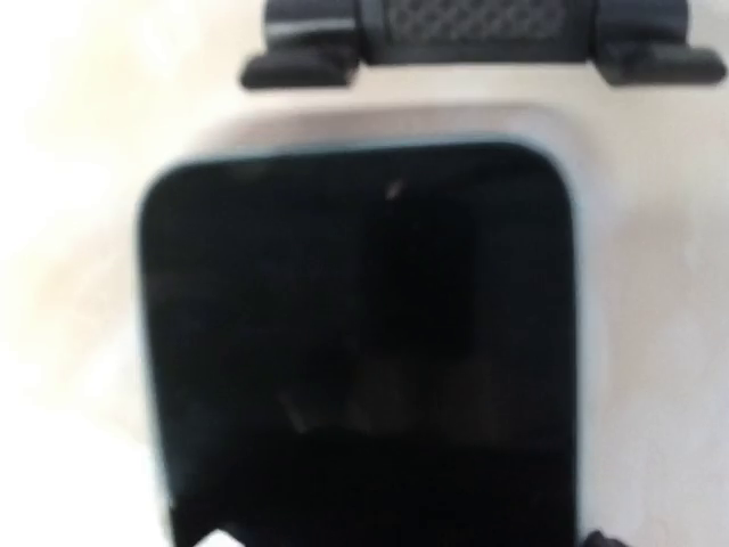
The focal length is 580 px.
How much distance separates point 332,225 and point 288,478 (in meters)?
0.044

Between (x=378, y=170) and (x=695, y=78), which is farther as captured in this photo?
(x=378, y=170)

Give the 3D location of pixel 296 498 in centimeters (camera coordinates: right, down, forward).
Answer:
(-1.1, 3.9, 9.8)

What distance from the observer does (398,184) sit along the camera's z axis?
9.5cm

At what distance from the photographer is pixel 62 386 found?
107 mm

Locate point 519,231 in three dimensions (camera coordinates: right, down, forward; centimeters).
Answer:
(2.6, -0.7, 9.1)

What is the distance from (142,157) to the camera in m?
0.104

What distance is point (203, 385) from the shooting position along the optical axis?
10.0cm

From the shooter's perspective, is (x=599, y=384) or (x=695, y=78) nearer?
(x=695, y=78)

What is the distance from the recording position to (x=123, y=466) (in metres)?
0.105

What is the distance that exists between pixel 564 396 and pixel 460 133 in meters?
0.047

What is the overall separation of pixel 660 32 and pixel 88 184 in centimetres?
10.4

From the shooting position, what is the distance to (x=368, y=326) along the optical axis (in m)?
0.096

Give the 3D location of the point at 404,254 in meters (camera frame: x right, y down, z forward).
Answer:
(0.007, -0.003, 0.095)

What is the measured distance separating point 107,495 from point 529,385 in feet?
0.273

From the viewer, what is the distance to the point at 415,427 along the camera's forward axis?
95 mm

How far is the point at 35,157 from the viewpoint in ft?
0.354

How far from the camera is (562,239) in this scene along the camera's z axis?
9.0 centimetres

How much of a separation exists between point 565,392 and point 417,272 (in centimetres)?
3.1

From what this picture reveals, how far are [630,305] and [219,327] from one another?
0.230ft

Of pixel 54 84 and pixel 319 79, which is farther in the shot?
pixel 54 84
